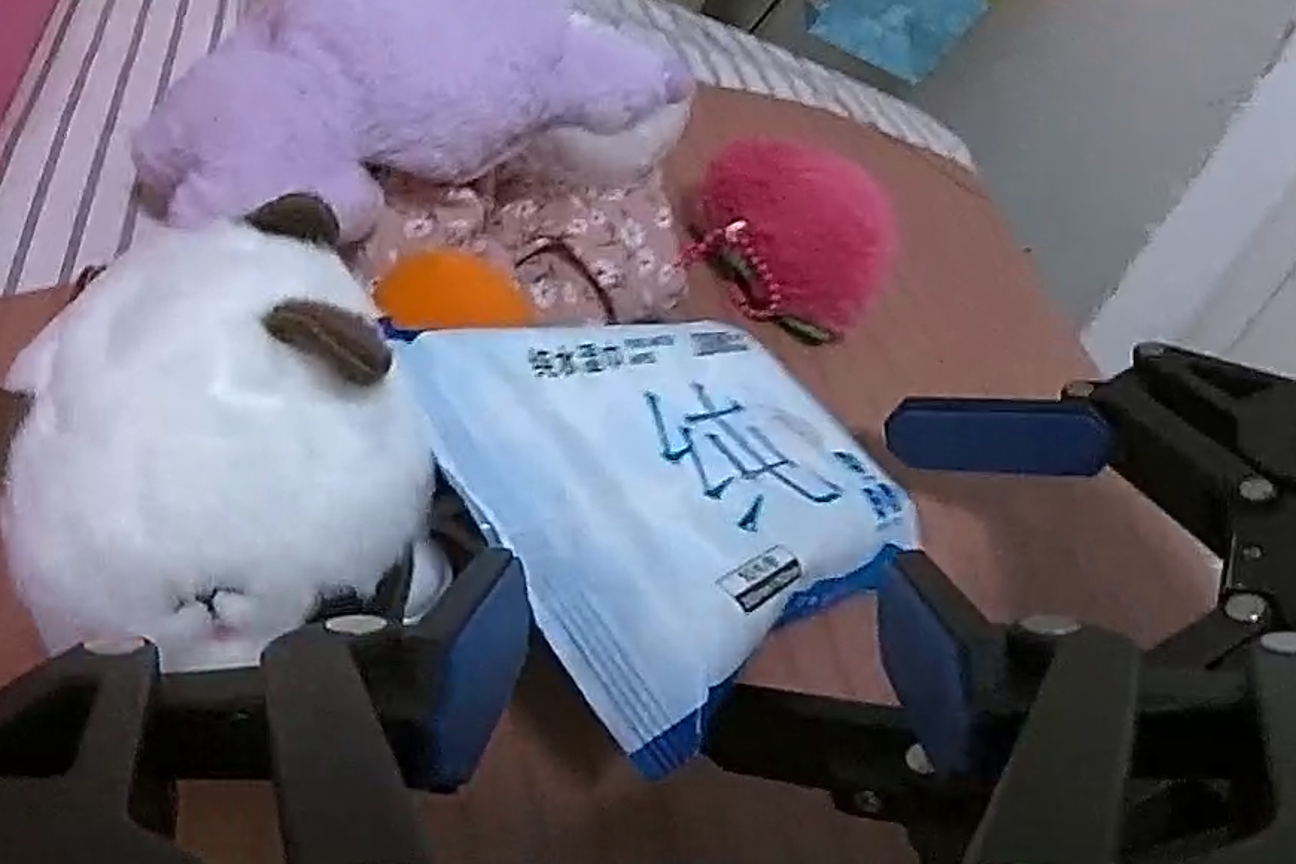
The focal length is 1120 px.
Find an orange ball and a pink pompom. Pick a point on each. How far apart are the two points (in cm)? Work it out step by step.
Orange ball: at (437, 286), depth ≈ 20.5 cm
Pink pompom: at (800, 225), depth ≈ 30.5 cm
Difference across the image ≈ 8.0 cm
Depth difference = 30.5 - 20.5 = 10.0 cm
Distance = √(difference across the image² + depth difference²) = √(8.0² + 10.0²) = 12.8 cm
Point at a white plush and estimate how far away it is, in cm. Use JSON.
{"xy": [197, 474], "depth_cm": 14.1}
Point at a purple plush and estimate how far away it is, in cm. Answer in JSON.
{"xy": [411, 43], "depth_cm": 22.9}
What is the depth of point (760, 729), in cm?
18.0
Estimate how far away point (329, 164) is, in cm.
23.3
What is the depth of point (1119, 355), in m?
0.747
